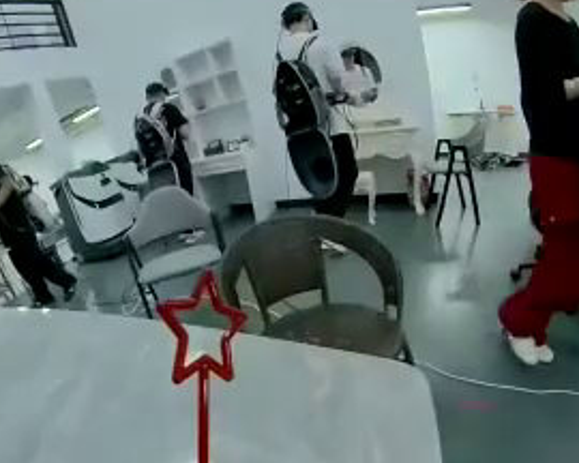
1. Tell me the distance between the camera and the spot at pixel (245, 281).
1.03 metres
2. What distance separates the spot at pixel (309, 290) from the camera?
1.13 metres
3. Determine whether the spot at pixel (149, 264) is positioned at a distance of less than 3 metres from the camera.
yep
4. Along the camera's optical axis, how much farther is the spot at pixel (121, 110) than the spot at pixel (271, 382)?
3.48 metres
